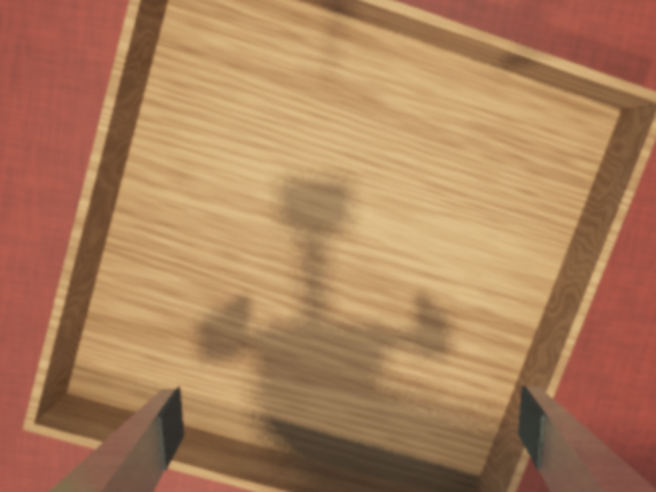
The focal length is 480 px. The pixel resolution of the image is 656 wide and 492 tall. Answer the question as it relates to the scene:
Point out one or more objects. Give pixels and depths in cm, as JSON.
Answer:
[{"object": "tray", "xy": [334, 239], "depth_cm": 32.5}]

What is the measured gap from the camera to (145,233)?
0.33m

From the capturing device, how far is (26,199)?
0.32m

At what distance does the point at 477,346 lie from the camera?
13.39 inches

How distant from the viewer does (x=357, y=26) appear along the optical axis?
29.7cm

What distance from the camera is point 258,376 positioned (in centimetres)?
34.5

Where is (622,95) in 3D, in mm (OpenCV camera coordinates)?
(179, -91, 277)

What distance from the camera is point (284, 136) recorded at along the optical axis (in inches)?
12.25

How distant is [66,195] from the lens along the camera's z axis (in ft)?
1.06

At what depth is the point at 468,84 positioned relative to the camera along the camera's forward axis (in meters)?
0.30

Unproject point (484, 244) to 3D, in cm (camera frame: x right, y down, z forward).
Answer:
(10.8, -0.2, 32.5)
